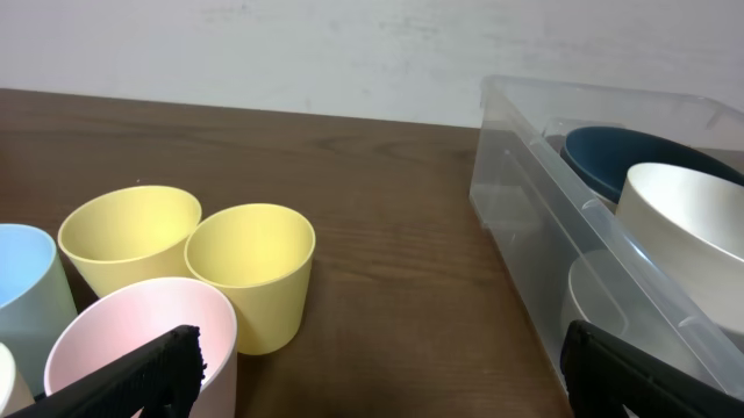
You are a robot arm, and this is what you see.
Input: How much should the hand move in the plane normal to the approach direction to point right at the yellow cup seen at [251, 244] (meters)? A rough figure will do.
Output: To center the yellow cup seen at [251, 244] on the tool axis, the gripper moves 0.09 meters to the left and 0.07 meters down.
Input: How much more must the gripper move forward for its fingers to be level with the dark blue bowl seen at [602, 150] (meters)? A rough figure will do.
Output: The forward offset of the dark blue bowl seen at [602, 150] from the gripper's fingertips along the tool axis is 0.32 meters.
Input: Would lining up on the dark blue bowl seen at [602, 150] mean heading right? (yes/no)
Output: yes
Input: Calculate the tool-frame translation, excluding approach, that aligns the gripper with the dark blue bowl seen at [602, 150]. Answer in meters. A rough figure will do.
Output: Aligning the claw with the dark blue bowl seen at [602, 150] in the gripper frame takes 0.25 meters to the right and 0.05 meters down.
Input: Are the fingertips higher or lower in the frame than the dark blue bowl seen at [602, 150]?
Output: In the frame, the fingertips appear lower than the dark blue bowl seen at [602, 150].
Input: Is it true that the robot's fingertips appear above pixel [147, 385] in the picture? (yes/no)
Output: Yes.
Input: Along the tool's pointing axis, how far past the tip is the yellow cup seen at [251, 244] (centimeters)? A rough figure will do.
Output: To be level with the yellow cup seen at [251, 244], the gripper must still advance 16 centimeters.
